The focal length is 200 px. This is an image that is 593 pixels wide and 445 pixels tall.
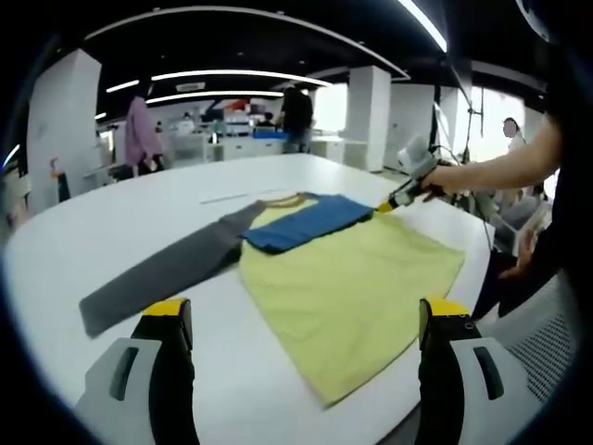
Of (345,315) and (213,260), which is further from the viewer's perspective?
(213,260)

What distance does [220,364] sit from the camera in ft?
0.450

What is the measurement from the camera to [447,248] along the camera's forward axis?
1.061ft

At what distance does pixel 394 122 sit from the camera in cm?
455.3

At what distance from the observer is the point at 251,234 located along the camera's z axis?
1.130 feet

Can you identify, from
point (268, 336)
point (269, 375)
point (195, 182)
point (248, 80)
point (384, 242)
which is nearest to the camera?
point (269, 375)

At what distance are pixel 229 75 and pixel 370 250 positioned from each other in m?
6.241

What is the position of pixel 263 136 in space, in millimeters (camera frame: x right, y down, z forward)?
(-630, -1225, 2787)

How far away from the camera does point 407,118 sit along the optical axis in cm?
422.5

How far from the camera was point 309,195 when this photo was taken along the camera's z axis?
1.794ft

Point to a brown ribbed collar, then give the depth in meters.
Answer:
(286, 202), 0.489 meters

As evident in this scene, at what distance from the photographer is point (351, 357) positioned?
155mm

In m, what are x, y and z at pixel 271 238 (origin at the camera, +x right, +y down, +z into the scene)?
(-0.056, 0.036, 0.328)

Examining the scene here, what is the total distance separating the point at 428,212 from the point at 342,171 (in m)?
0.465

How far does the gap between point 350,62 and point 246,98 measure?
3496 millimetres

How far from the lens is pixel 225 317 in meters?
0.191

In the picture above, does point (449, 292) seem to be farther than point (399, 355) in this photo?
Yes

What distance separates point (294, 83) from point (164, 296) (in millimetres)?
6691

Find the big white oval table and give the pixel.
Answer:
(111, 232)
